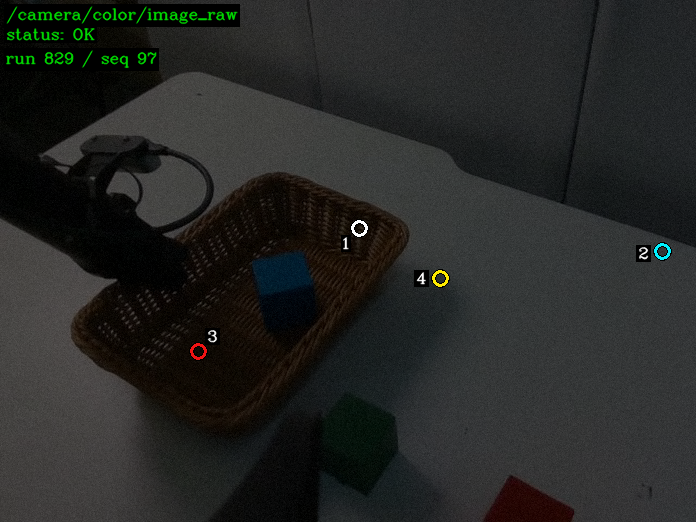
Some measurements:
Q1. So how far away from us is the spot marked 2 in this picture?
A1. About 70.1 centimetres

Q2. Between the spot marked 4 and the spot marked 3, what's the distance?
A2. About 25.9 centimetres

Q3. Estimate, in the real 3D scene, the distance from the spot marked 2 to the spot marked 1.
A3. About 31.9 centimetres

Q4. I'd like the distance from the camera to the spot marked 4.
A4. About 69.7 centimetres

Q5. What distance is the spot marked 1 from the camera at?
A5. About 69.9 centimetres

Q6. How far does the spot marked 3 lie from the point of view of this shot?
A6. About 64.1 centimetres

